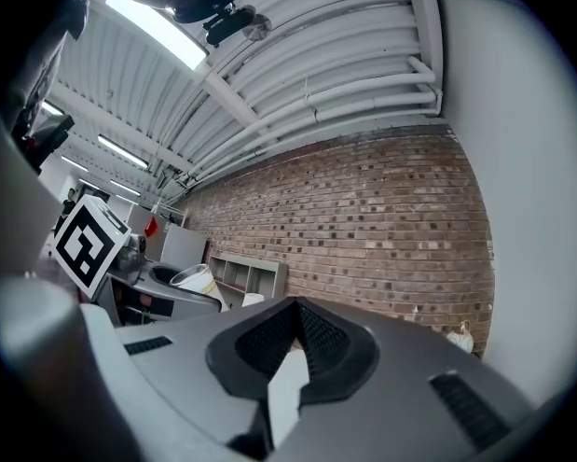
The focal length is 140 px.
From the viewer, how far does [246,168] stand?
5.967 ft

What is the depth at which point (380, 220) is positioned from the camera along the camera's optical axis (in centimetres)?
78.3

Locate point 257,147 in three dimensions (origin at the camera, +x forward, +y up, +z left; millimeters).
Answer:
(1509, 989, 371)

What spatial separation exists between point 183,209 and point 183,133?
1782mm

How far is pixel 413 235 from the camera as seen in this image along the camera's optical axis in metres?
0.654

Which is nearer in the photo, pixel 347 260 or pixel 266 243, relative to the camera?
pixel 347 260

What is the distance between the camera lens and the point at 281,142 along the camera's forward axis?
52.28 inches

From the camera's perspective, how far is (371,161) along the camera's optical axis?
36.25 inches

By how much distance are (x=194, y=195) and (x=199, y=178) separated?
2.476ft

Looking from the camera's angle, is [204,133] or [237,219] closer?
[237,219]

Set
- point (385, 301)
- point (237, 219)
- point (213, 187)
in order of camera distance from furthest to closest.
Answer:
point (213, 187) → point (237, 219) → point (385, 301)

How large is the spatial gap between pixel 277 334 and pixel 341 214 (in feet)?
3.121

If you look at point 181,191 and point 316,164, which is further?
point 181,191

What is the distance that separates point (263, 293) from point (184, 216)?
7.805 ft

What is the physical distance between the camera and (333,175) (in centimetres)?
106.6

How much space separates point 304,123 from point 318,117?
0.138m

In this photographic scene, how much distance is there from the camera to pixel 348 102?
0.880 metres

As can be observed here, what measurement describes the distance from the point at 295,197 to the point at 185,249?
1.363 m

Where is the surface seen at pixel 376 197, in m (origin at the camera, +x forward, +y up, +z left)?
(0.837, 0.226, -0.586)

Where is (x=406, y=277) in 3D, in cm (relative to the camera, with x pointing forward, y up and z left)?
(61.6, -26.2, -65.1)

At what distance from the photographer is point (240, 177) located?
182.4 centimetres

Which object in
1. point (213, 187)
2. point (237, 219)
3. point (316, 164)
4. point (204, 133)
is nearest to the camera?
point (316, 164)

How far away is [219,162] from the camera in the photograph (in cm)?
174.5
